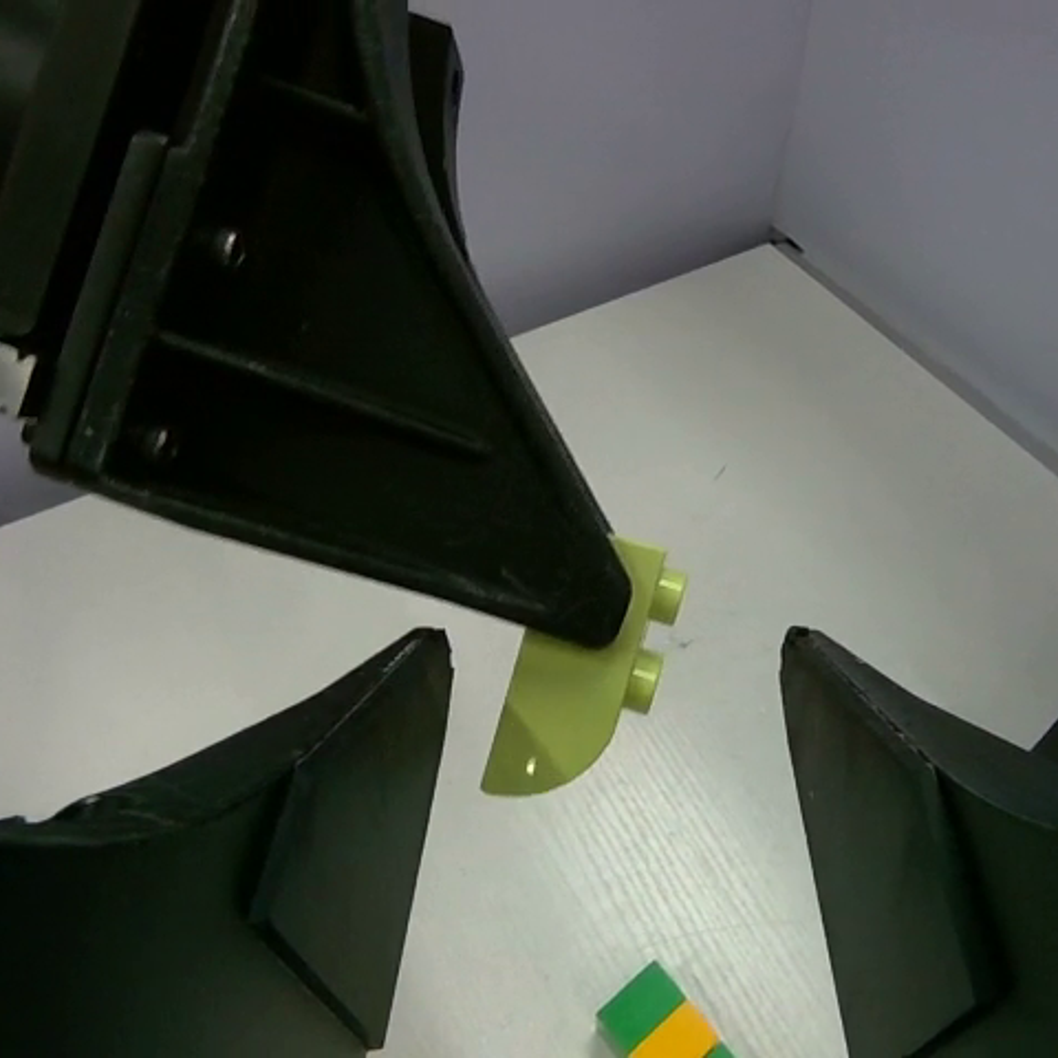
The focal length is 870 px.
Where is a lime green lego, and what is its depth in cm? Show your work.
Position in the image: (567, 695)
Opposite edges: (520, 655), (655, 694)
Span in pixels = √((655 - 520)² + (694 - 655)²) = 141 px
Physical span ≈ 2.4 cm
Distance from the camera = focal length · physical span / span in pixels = 870 · 2.4 / 141 = 14.8 cm
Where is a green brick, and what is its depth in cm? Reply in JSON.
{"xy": [651, 997], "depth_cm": 34.3}
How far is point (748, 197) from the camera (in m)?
0.761
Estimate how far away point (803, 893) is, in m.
0.399
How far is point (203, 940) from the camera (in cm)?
6.4
